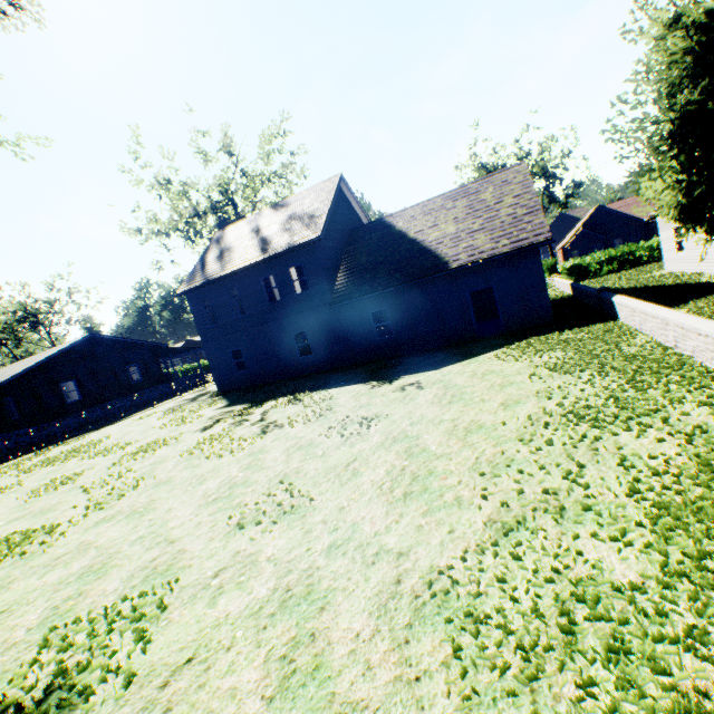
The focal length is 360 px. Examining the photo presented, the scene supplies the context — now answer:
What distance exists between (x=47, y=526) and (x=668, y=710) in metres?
10.9

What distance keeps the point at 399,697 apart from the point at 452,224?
61.2ft

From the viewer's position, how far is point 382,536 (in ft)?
14.7

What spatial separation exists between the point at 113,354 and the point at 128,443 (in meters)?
18.8

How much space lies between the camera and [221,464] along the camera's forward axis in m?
9.01

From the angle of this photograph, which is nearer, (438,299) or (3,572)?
(3,572)

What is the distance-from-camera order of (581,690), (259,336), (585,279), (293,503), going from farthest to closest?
(585,279)
(259,336)
(293,503)
(581,690)

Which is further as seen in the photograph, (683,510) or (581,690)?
(683,510)

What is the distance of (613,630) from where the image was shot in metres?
2.65

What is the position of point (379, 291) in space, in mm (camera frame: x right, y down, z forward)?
(1123, -3205, 17531)

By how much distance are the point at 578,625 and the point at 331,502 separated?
142 inches

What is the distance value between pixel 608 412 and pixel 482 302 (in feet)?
60.8

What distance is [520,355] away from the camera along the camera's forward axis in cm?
1123

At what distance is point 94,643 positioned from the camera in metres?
4.04

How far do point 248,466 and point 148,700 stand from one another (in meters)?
5.22

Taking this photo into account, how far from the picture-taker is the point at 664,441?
4.77m

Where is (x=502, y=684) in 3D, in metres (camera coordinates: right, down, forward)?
(1.03, 2.31, 2.52)

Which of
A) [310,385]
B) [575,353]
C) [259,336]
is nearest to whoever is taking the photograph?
[575,353]

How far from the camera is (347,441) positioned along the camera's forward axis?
815 cm

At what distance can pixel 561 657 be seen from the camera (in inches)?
102

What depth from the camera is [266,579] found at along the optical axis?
14.1ft

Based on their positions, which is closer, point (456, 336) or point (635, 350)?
point (635, 350)

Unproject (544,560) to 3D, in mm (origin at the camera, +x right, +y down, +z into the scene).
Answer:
(1813, 1964, 3443)
